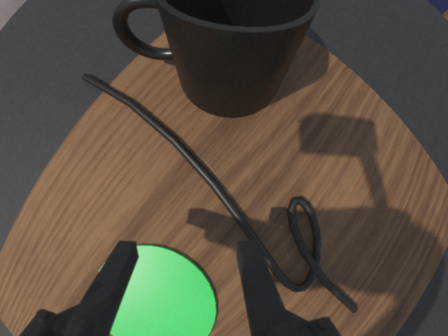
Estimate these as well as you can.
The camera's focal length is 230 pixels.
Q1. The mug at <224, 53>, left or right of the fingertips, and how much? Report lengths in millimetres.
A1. 17 millimetres to the right.

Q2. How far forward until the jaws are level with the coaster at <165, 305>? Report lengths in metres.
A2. 0.023 metres.

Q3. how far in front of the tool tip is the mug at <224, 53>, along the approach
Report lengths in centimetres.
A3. 1.2 centimetres.

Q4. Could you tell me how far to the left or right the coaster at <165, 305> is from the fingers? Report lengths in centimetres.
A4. 2.0 centimetres to the left.

